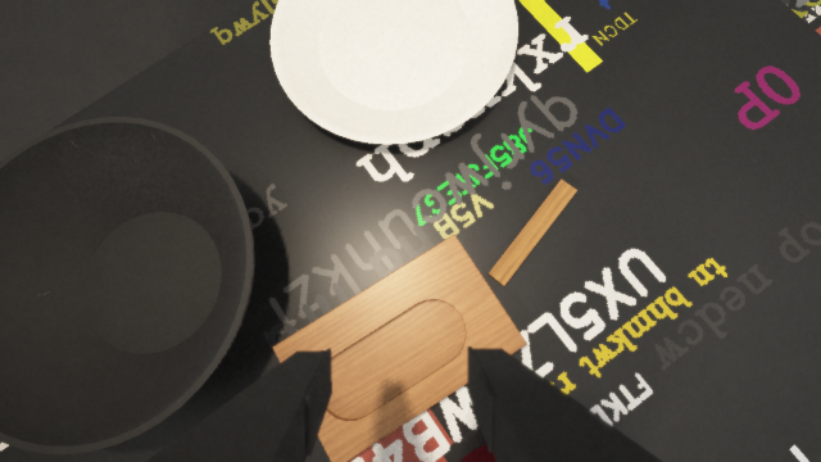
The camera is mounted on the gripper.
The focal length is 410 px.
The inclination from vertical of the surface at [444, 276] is 90°.
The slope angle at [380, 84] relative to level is 0°.
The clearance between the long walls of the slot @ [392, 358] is 1.4 in.
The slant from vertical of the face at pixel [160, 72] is 90°.
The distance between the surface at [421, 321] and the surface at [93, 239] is 7.9 in.
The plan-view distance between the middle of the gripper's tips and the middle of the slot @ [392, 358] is 0.5 in.
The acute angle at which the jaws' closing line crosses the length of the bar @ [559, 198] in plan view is 50°.
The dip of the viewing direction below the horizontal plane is 77°.
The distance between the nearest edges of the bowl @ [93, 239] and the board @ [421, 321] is 1.0 in.
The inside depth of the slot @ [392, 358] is 0.2 in.
